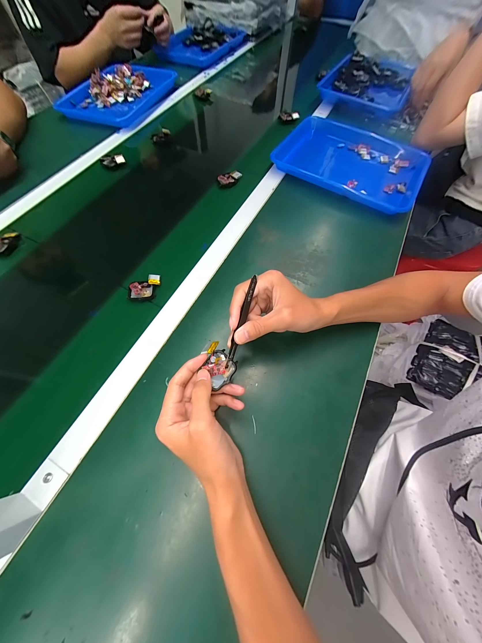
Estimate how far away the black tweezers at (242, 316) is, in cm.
25.8
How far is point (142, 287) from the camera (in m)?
0.375
